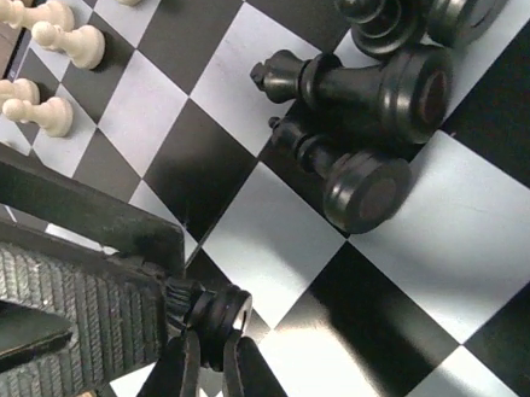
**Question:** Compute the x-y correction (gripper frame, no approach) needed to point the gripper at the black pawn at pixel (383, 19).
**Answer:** You'd move 1.4 in to the right and 2.5 in up.

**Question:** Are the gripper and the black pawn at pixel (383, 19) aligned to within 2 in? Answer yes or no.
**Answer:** no

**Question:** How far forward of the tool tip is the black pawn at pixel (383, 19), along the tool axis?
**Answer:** About 1.2 in, forward only.

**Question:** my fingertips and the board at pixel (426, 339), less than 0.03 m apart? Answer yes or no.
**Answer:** no

